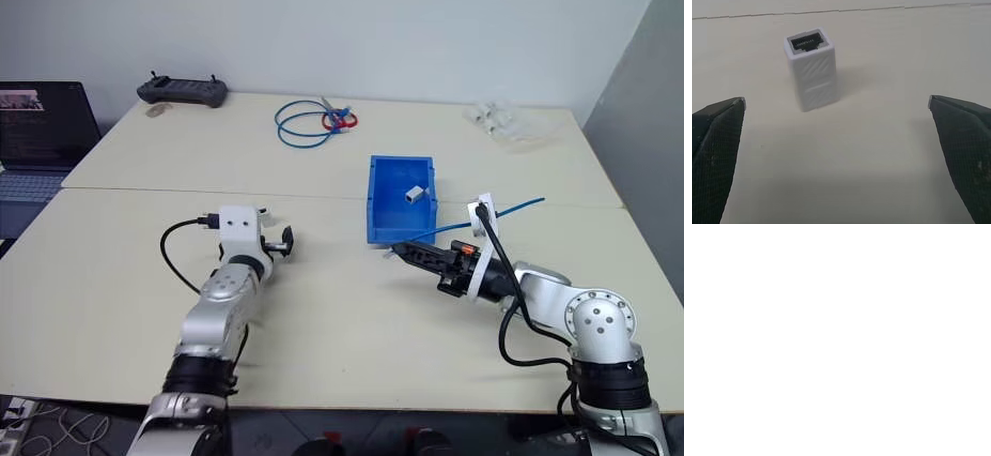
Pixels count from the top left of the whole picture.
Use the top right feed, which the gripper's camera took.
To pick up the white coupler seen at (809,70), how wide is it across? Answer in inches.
The white coupler seen at (809,70) has a width of 0.8 in.
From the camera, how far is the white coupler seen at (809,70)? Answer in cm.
From the viewpoint of this photo, the white coupler seen at (809,70) is 12.5 cm away.
